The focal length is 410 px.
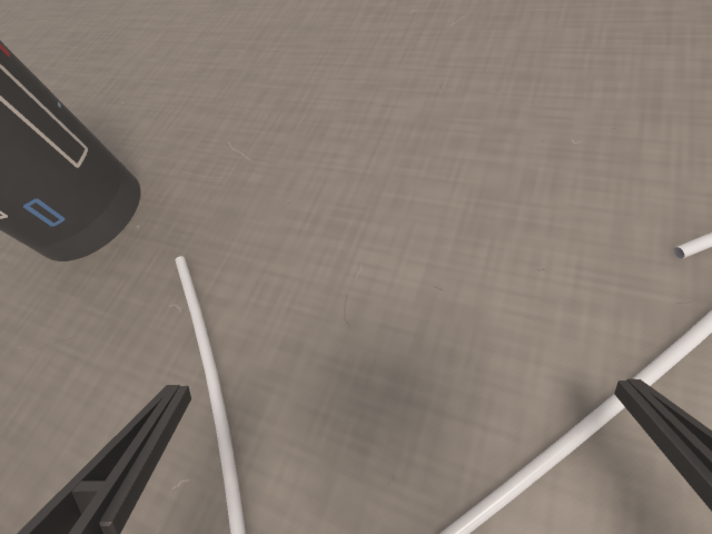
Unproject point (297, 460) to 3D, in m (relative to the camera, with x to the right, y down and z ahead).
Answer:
(-0.020, 0.067, 0.142)

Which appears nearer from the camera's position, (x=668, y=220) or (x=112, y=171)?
(x=668, y=220)

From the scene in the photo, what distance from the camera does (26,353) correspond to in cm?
19.2

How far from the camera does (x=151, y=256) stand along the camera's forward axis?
20.5 centimetres

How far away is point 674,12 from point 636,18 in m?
0.017

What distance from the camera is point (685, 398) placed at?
126 mm

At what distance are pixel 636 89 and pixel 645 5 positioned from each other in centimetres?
6.7

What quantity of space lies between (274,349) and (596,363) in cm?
11.7

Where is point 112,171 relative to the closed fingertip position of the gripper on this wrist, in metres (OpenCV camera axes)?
(-0.137, -0.080, 0.107)

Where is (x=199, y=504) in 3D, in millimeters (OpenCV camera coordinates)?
(-54, 82, 141)

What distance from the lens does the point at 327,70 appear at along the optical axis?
25.1cm

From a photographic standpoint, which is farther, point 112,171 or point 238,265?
point 112,171

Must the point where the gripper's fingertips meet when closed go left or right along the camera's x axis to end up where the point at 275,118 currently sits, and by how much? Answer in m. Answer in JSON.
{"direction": "left", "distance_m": 0.059}

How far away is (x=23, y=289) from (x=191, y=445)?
0.455 feet

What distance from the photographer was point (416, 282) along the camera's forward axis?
0.166m

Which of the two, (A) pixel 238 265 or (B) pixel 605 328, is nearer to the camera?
(B) pixel 605 328

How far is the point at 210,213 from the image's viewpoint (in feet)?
0.693

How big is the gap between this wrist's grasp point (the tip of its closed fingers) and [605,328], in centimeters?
8.4

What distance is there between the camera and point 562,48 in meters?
0.215

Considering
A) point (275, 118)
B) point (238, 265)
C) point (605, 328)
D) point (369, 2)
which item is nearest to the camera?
point (605, 328)

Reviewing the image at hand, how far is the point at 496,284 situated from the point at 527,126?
0.086m

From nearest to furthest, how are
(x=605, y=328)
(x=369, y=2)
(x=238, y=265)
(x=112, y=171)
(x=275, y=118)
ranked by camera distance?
(x=605, y=328) < (x=238, y=265) < (x=112, y=171) < (x=275, y=118) < (x=369, y=2)

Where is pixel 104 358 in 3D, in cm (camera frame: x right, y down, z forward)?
(-11.1, 4.1, 18.0)

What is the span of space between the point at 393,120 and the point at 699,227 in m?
0.140

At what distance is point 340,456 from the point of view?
0.139 meters

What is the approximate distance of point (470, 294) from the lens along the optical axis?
15.8 cm
